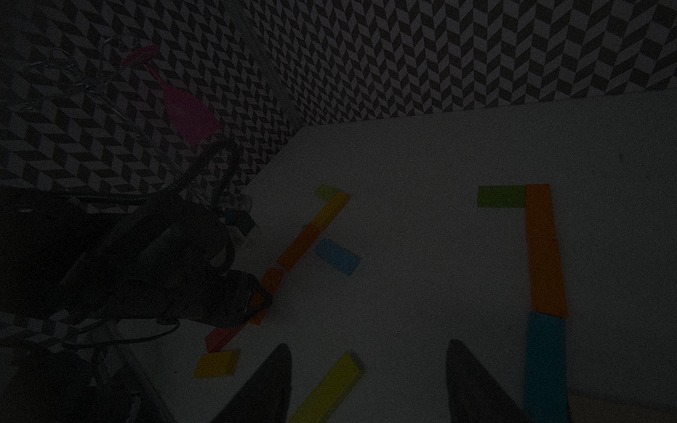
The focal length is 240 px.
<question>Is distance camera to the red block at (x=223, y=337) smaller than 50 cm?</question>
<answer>Yes</answer>
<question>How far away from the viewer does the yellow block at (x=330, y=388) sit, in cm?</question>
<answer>26.2</answer>
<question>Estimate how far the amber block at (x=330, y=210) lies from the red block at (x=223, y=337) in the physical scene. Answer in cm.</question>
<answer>25.8</answer>
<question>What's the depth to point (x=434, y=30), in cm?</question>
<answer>47.2</answer>
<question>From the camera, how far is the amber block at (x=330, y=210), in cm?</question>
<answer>45.7</answer>
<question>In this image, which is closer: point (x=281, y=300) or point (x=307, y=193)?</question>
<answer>point (x=281, y=300)</answer>
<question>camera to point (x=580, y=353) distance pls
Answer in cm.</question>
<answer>21.6</answer>
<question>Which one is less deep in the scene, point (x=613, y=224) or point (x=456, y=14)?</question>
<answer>point (x=613, y=224)</answer>
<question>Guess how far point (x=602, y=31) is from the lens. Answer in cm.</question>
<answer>37.0</answer>
